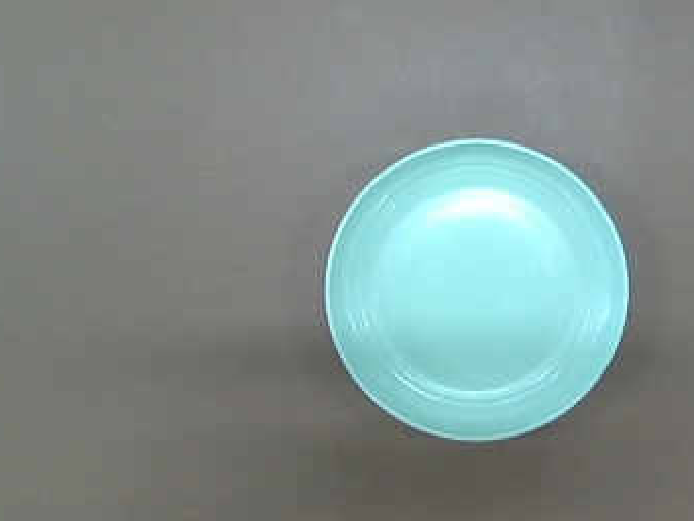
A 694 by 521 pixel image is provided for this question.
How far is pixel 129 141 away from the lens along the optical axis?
56.0cm

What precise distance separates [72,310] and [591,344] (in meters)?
0.357

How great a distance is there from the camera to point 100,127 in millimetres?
562

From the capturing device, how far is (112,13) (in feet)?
1.821

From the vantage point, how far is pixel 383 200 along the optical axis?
52.0 cm

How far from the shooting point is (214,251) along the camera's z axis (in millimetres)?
557

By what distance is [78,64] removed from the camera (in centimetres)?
56.1

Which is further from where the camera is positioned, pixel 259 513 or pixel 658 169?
pixel 259 513

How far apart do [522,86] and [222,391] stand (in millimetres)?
294

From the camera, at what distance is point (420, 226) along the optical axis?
1.734ft

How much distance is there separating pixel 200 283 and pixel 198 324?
2.8 centimetres

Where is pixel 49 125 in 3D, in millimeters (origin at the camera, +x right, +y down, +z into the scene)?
(-201, -93, 567)

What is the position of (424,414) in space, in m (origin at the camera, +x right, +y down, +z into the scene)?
(0.052, 0.102, 0.524)

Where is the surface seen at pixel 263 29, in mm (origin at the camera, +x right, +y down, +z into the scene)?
(-55, -156, 541)

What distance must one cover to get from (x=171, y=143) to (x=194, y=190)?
35 millimetres

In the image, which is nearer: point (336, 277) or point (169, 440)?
point (336, 277)

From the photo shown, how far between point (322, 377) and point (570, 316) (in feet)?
0.575

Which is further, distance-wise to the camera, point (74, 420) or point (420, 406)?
point (74, 420)

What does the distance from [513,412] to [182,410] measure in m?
0.230

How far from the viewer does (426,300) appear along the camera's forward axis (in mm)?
531

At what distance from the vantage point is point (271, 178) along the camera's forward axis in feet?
1.798
